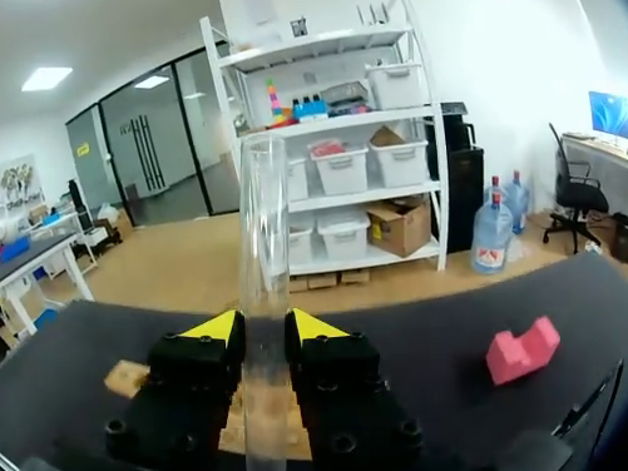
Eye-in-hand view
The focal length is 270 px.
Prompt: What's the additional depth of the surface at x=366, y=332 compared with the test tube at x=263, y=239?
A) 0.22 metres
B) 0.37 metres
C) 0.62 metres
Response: A

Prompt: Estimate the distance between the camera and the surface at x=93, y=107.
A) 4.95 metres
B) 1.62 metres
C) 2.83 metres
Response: C

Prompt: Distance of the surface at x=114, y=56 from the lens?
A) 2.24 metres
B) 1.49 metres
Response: A

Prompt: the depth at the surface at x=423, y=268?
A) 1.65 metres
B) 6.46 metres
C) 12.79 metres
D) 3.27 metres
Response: A

